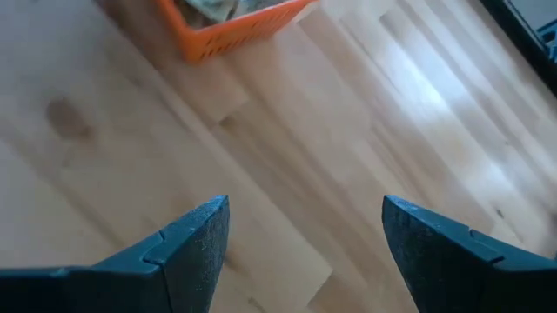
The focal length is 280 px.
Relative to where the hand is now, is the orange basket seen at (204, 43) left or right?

left

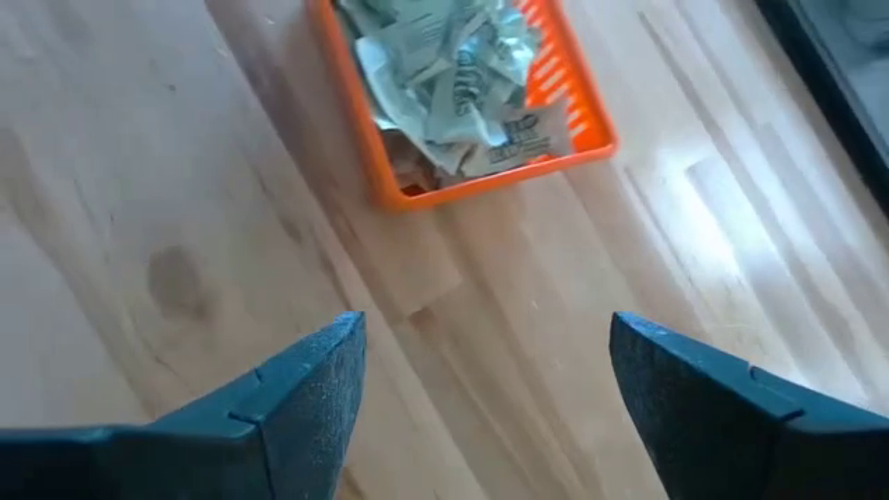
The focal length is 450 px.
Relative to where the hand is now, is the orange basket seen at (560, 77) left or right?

right

